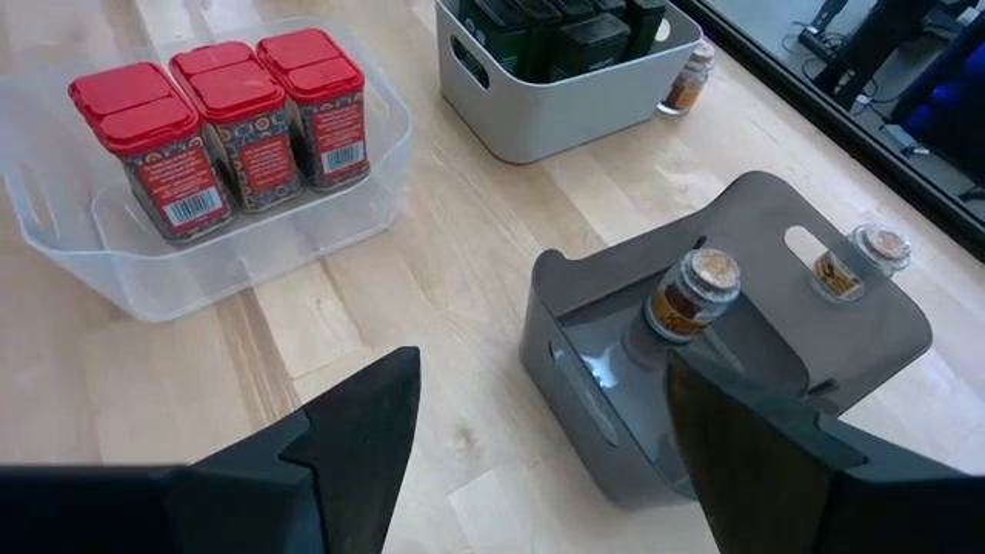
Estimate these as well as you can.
Should the hand be moved left or right to match up with the small round spice jar at x=696, y=294? Answer in JSON.
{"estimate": "right"}
The distance from the gripper fingertips to the dark tray at x=819, y=348 is what? (in metres) Answer in JSON.
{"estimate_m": 0.291}
Need depth of the small round spice jar at x=696, y=294 from the camera. (in metres) Answer in JSON.
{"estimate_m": 0.293}
